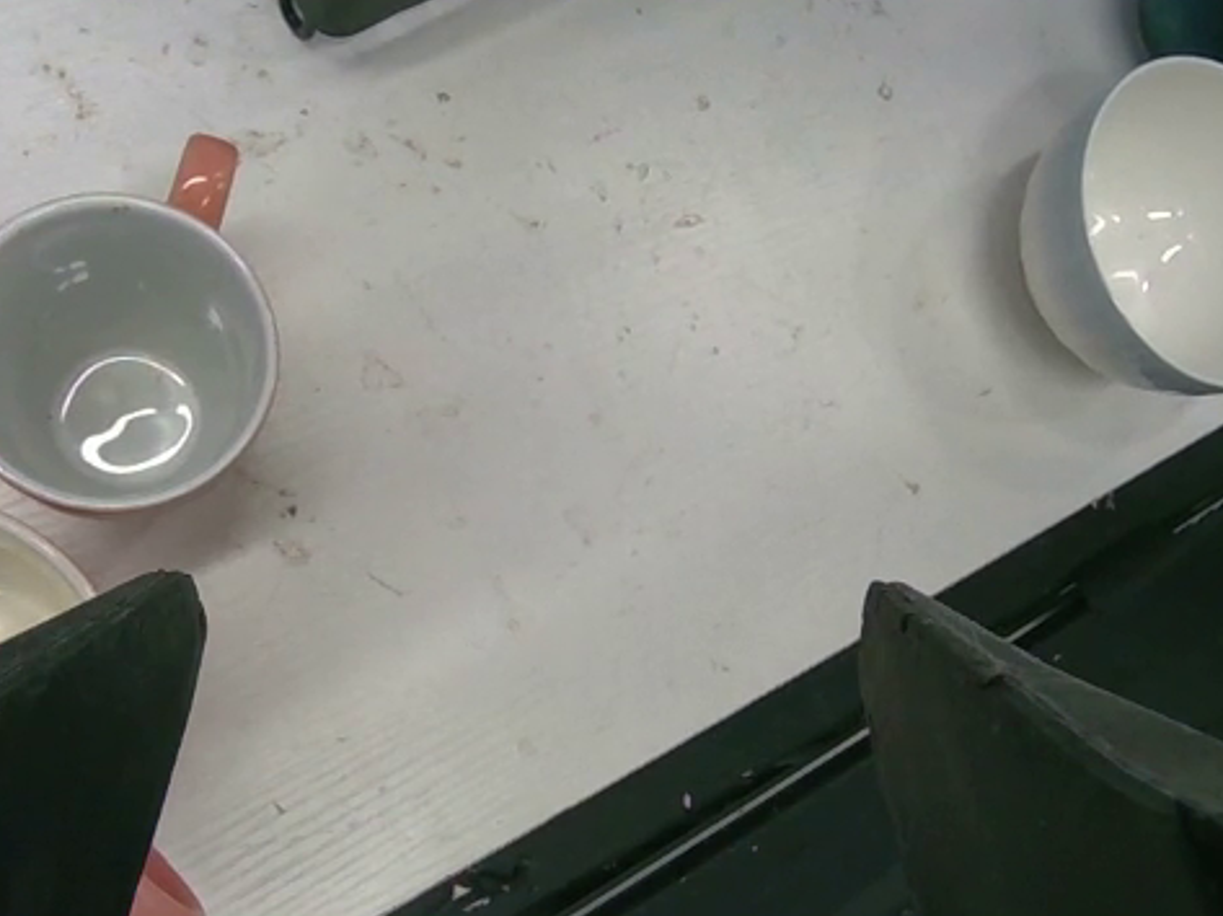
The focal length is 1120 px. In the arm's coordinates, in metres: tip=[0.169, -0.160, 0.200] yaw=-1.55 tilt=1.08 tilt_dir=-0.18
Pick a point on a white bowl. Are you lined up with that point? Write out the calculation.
White bowl: at (1177, 213)
Going straight down, the gripper lands at: (324, 626)
Offset right in the picture ~ 0.310 m
Offset up in the picture ~ 0.159 m
Picture right, in the arm's axes = (cos(yaw), sin(yaw)) = (cos(-1.55), sin(-1.55)) = (0.021, -1.000)
Picture up, in the arm's axes = (-sin(yaw), cos(yaw)) = (1.000, 0.021)
Move = offset right * picture right + offset up * picture up = 0.310 * (0.021, -1.000) + 0.159 * (1.000, 0.021) = (0.166, -0.307) m
Goal = tip + move = (0.169, -0.160) + (0.166, -0.307) = (0.335, -0.467) m
Length of the move = sqrt(0.166**2 + (-0.307)**2) = 0.349 m
Lined up (within 0.02 m)? 0.349 >= 0.02, so no
